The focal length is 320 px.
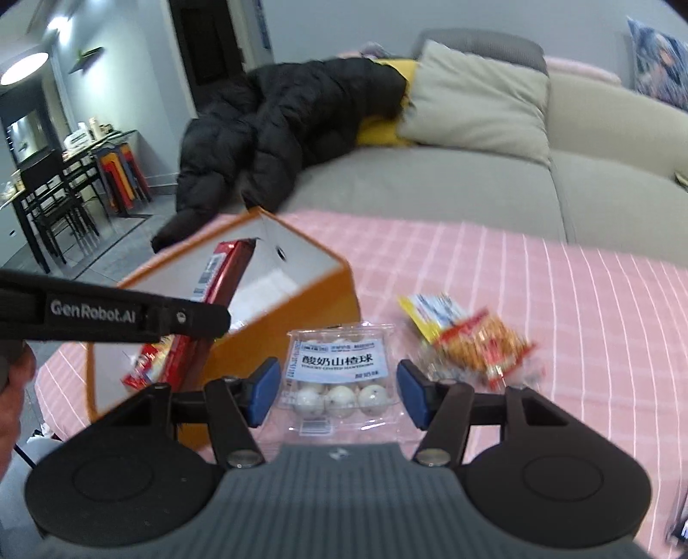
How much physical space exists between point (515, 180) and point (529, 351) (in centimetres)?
52.5

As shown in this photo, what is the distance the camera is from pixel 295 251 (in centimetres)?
41.8

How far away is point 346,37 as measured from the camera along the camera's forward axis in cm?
111.7

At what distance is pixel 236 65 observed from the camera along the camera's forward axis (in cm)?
260.7

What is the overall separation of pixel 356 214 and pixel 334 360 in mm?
526

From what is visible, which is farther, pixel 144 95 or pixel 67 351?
pixel 144 95

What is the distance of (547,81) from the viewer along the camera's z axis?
73.7cm

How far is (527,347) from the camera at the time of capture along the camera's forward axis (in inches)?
11.44

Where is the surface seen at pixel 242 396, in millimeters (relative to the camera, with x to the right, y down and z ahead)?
(-32, 35, 97)

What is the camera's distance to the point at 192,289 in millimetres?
441

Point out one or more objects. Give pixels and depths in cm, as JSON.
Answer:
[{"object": "ball pack", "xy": [339, 366], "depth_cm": 14.3}]

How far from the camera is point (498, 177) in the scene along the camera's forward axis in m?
0.659

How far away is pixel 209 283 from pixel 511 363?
0.914ft

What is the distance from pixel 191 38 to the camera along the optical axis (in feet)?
8.118

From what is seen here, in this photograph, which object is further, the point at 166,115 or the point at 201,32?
the point at 201,32

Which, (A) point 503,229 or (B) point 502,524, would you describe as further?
(A) point 503,229

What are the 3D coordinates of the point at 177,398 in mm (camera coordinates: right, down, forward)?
(-48, 32, 83)

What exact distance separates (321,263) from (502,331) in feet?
0.701
